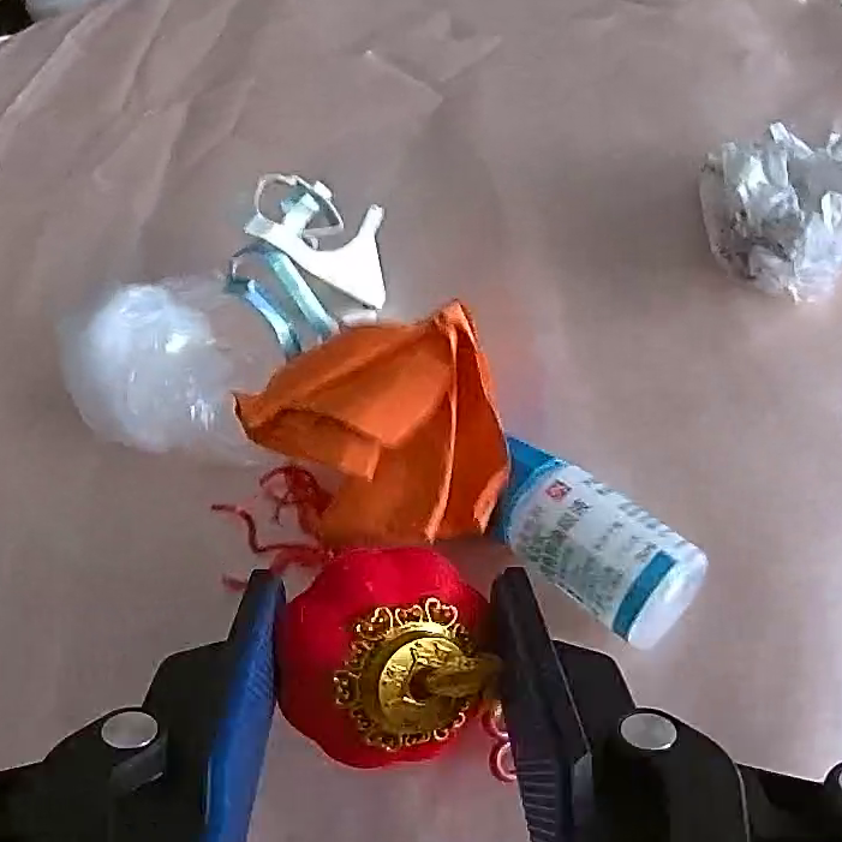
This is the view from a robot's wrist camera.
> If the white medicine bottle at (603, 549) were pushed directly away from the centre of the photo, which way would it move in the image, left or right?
right
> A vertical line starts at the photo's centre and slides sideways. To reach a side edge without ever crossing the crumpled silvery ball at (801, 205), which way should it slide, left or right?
left
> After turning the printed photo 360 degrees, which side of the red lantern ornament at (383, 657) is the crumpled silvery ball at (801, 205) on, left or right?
right
